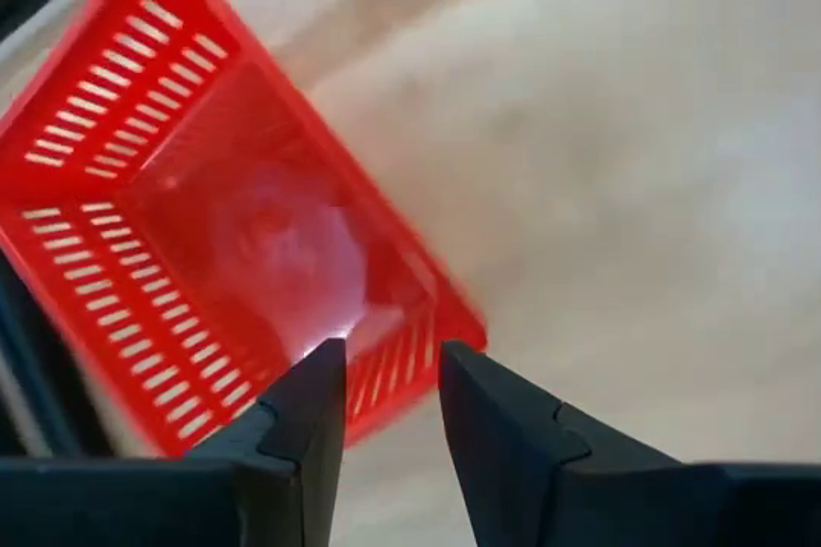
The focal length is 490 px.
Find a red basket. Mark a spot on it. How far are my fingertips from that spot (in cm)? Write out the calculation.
Where the fingertips would meet: pixel (401, 364), depth ≈ 11.0 cm
Red basket: pixel (209, 243), depth ≈ 21.1 cm
Ahead = object depth - fingertip depth = 21.1 - 11.0 = 10.1 cm
Right of the fingertips ≈ -7.3 cm
Down from the fingertips ≈ -3.4 cm
Distance = sqrt(ahead^2 + right^2 + down^2) = sqrt(10.1^2 + (-7.3)^2 + (-3.4)^2) = 12.9 cm
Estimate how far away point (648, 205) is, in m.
0.164
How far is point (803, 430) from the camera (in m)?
0.160
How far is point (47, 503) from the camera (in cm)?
3.4
